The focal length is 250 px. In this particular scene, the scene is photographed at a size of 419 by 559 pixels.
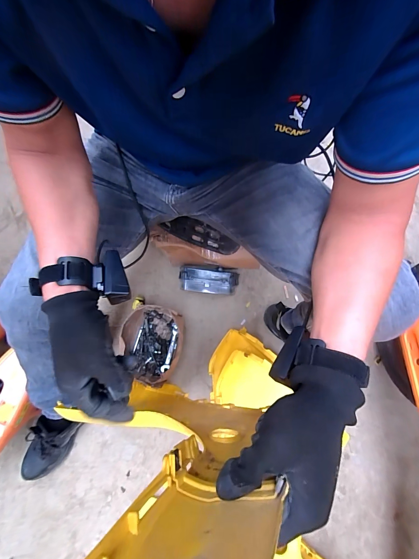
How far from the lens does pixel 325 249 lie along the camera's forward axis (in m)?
0.29

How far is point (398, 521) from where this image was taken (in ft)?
2.14

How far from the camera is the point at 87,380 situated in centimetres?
28.7

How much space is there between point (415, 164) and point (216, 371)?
64.0 cm

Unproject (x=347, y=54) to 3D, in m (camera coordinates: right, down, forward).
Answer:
(0.090, -0.148, 0.167)

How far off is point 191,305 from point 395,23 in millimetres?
730

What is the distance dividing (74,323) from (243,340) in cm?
54.7

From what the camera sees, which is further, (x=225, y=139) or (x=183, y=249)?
(x=183, y=249)

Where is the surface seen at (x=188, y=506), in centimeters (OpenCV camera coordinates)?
(-1.7, 18.4, 20.6)

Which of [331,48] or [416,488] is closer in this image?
[331,48]

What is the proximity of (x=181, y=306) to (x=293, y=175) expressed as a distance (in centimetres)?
54.7

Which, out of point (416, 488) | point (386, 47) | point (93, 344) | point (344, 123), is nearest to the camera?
point (386, 47)

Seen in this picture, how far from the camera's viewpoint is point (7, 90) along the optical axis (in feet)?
0.73

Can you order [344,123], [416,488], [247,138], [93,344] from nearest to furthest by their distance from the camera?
[344,123]
[247,138]
[93,344]
[416,488]

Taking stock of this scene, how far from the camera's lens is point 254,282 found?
0.82 metres

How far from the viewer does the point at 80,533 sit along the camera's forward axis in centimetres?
64.3

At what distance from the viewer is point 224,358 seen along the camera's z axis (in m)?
0.73

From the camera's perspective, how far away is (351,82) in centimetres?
18.0

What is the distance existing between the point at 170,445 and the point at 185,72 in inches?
30.74

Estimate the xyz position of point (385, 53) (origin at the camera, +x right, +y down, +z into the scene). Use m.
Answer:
(0.111, -0.142, 0.160)

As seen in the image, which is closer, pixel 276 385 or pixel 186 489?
pixel 186 489

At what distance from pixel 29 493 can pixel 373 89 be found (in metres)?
1.06

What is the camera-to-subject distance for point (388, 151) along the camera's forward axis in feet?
0.70
